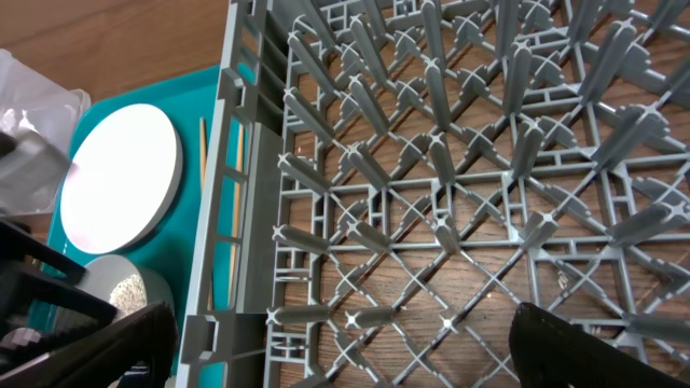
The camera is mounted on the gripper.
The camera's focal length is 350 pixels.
Tell me the distance between the spot at (401, 210) and the dish rack at pixel (253, 194). I need it in centimeters. Digits only.
12.3

What's the as-the-crow-flies distance from the spot at (59, 126) to the spot at (137, 162) (centimeters)? Digits only.
16.2

What's the range from the camera to the dish rack at pixel (253, 194) (centimeters)? Digits only.
28.9

